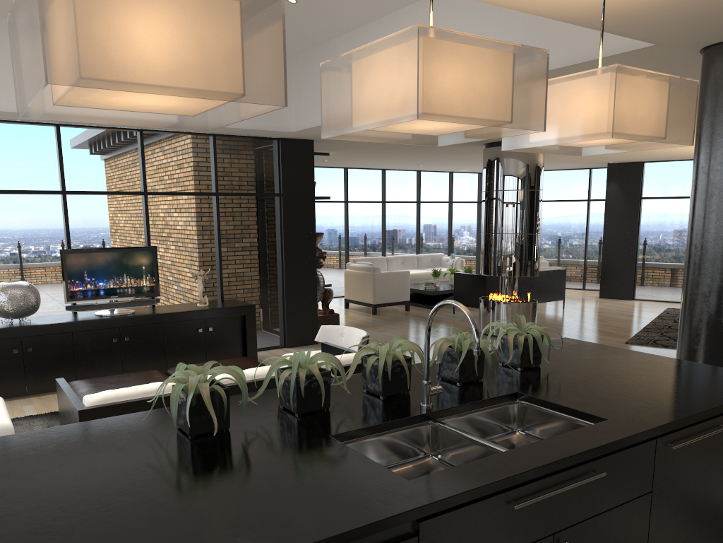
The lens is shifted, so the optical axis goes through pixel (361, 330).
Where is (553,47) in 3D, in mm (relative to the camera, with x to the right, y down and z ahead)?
(1303, -1930, 4238)

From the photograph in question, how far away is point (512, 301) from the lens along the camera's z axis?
896 centimetres

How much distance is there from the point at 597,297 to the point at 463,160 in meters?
4.23

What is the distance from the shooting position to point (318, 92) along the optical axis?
6.82 meters

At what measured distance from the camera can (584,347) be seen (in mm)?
3330

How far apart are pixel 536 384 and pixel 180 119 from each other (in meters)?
1.72

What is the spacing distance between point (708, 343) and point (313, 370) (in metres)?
2.85

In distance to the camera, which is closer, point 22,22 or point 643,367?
point 22,22

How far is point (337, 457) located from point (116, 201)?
20.1ft

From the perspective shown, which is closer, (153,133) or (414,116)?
(414,116)

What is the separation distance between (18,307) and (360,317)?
5829mm

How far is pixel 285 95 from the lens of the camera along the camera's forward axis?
1.54 m

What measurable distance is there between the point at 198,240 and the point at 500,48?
6.22m

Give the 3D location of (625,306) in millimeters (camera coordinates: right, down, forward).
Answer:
(5043, -473, 11888)

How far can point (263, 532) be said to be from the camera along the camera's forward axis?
4.67 ft

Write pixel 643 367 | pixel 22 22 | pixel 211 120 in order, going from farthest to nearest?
1. pixel 643 367
2. pixel 211 120
3. pixel 22 22

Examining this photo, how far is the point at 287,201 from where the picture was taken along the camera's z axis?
810 cm

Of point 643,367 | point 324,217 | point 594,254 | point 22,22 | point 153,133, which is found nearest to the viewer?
point 22,22

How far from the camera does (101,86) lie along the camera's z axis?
1.31 m

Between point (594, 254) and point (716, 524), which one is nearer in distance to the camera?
point (716, 524)

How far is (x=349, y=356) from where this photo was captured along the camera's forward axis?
14.4 ft

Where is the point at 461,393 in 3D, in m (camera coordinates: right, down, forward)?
(0.40, 0.25, 2.50)

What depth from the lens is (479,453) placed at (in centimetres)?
208
